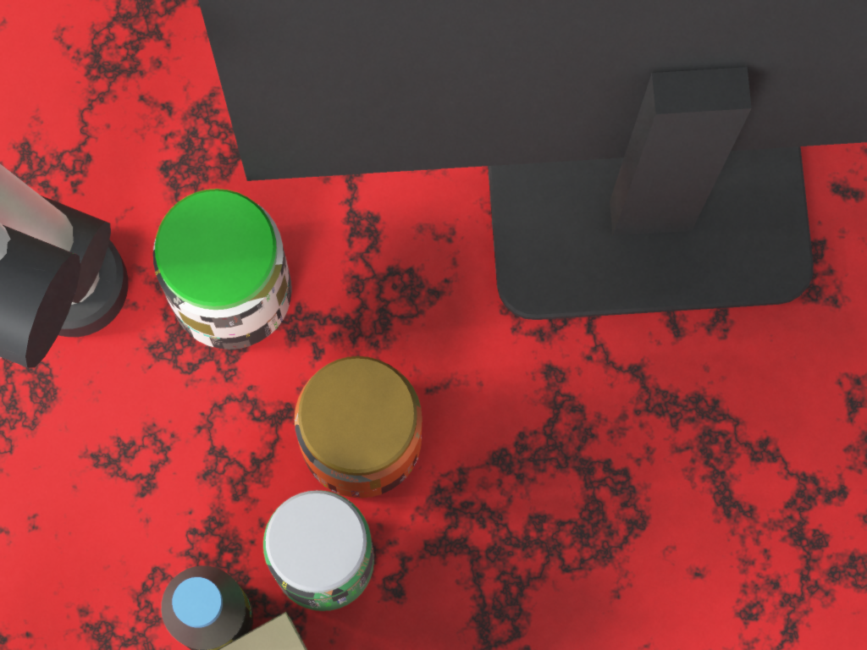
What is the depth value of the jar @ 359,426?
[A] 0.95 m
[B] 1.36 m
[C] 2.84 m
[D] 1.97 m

B

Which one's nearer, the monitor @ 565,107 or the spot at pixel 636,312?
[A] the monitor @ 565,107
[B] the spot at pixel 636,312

A

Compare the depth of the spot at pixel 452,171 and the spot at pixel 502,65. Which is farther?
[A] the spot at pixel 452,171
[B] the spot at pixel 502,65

A

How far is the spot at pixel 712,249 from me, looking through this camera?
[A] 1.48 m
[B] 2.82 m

A

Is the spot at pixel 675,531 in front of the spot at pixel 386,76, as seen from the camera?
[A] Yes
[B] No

B

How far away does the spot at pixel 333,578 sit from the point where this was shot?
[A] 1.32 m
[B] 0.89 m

A

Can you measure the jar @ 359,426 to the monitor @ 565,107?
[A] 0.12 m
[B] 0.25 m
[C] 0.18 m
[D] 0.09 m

B

